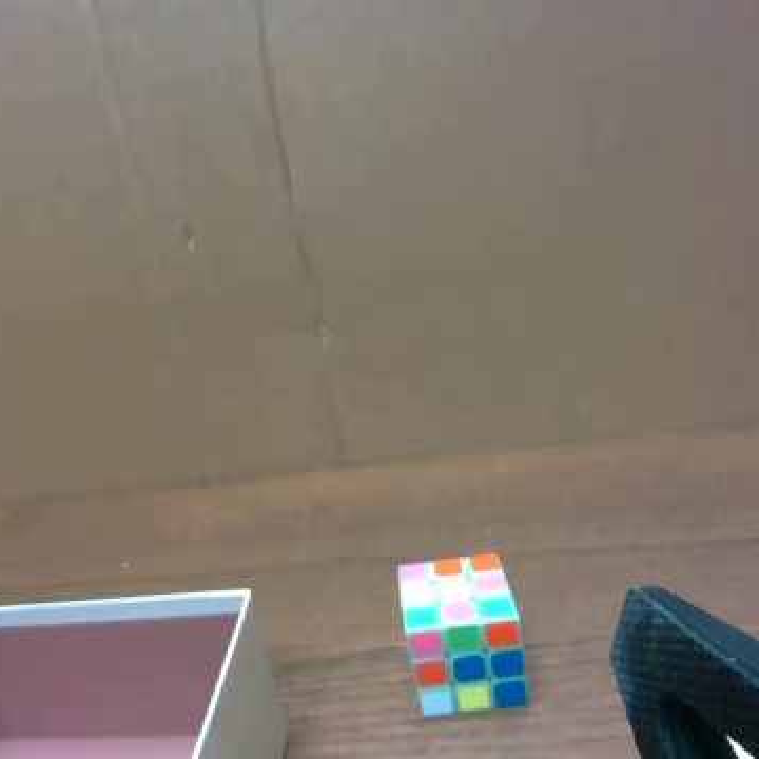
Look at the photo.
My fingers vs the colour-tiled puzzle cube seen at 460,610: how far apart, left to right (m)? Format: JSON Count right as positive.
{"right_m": 0.089}
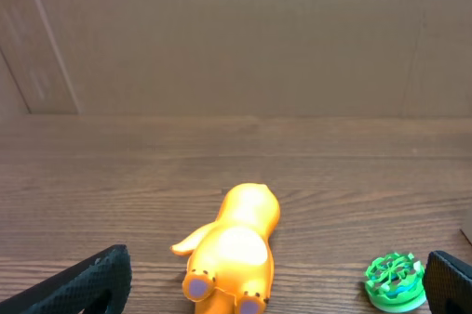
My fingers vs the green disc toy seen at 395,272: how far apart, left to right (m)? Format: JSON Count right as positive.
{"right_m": 0.095}
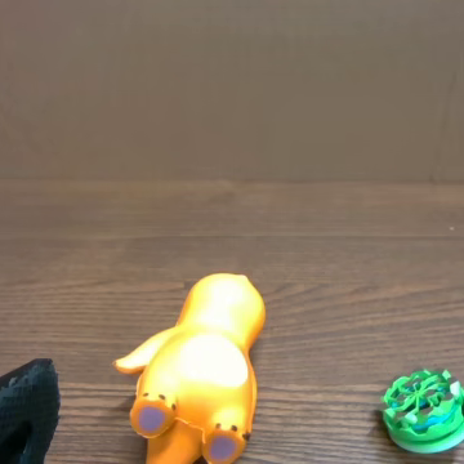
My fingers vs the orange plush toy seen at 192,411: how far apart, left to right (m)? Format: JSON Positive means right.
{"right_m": -0.036}
